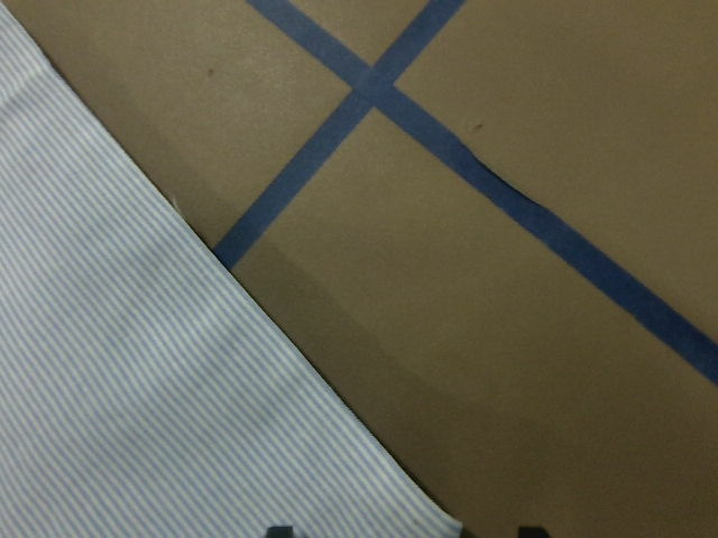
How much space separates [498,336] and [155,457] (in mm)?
121

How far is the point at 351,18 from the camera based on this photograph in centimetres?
18.7

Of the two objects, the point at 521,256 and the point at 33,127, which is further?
the point at 33,127

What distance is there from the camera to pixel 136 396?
17.5 centimetres

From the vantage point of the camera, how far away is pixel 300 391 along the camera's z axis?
0.17 metres

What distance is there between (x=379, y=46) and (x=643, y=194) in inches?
4.01

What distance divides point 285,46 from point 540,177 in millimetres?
103

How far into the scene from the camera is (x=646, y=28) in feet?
0.56

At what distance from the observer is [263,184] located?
18.5 cm

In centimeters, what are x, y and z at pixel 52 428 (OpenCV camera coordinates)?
(-10.6, 5.6, 17.8)

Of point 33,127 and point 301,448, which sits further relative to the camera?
point 33,127

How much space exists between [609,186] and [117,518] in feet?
0.64

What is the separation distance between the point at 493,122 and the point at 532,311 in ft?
0.21

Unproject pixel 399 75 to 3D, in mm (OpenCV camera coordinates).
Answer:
(14, -67, 182)

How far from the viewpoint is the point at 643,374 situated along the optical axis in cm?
15.8

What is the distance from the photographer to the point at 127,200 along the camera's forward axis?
7.29 inches

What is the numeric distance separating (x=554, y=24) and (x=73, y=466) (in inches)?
8.74

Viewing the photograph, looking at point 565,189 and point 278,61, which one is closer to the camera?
point 565,189

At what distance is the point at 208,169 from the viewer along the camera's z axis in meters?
0.19

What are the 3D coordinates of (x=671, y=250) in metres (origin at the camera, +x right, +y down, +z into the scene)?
(0.097, -0.005, 0.162)

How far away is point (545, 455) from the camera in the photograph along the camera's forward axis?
0.16m
